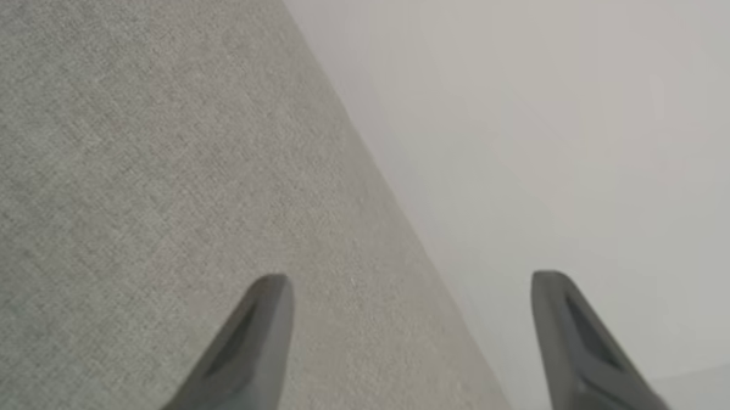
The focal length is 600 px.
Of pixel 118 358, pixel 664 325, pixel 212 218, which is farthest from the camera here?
pixel 664 325

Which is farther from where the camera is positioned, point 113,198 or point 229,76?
point 229,76

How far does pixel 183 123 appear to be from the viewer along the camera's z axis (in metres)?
0.239

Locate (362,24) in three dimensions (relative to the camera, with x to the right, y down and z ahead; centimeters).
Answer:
(-0.2, -17.4, 57.7)

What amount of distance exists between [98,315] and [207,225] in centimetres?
5.8

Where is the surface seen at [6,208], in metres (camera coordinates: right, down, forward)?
(-0.096, 0.001, 0.168)

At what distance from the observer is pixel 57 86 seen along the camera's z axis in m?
0.196

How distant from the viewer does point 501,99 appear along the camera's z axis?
59.5 cm

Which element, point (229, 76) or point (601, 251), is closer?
point (229, 76)

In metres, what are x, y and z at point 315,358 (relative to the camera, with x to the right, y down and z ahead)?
(-0.021, 0.064, 0.256)

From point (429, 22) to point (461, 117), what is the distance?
0.342 ft

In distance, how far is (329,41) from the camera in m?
0.590

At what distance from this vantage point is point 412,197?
2.216 feet

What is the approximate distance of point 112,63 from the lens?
0.719 ft

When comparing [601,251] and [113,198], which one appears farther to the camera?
[601,251]

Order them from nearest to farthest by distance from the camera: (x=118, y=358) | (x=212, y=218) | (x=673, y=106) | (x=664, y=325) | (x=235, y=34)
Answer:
(x=118, y=358)
(x=212, y=218)
(x=235, y=34)
(x=673, y=106)
(x=664, y=325)

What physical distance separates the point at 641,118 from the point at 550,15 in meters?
0.144

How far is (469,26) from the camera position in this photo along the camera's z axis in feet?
1.833

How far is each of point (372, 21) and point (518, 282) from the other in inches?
13.97

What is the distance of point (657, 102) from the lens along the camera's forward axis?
22.26 inches

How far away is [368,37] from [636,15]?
0.825 feet

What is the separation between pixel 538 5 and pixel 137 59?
0.413 metres

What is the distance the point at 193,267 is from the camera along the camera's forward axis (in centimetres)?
21.6
